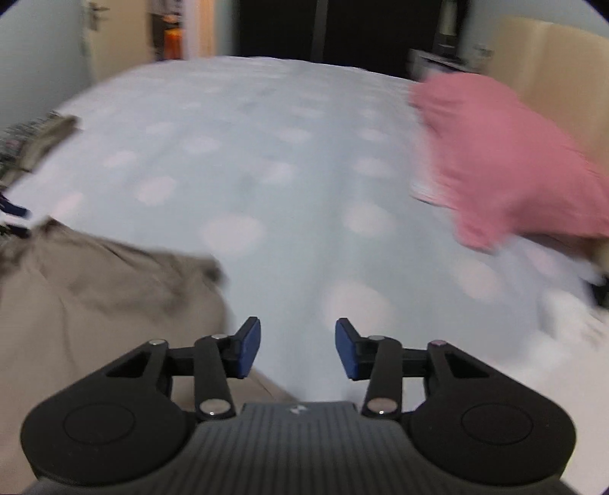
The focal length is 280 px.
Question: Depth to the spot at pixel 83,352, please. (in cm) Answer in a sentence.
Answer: Along the camera's viewing axis, the spot at pixel 83,352 is 22.3 cm out.

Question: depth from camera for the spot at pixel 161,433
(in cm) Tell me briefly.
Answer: The depth of the spot at pixel 161,433 is 4.4 cm.

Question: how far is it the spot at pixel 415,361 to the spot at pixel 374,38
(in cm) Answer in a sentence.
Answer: A straight line from the spot at pixel 415,361 to the spot at pixel 374,38 would be 229.6 cm long.

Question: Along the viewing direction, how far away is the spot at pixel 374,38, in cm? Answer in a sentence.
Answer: The distance from the camera to the spot at pixel 374,38 is 160.1 cm.

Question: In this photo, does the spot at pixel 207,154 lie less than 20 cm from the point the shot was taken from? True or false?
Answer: False

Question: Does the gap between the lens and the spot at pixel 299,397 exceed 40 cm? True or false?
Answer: False

